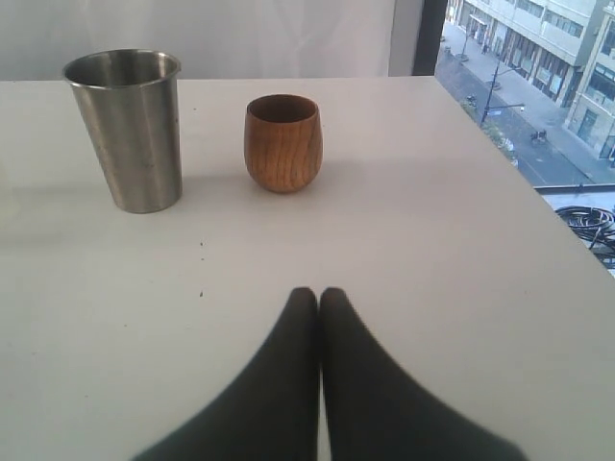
The brown cup seen at (282, 139) is roughly 7.6cm across.
The z-distance from the camera to the brown cup seen at (282, 139) is 43.3cm.
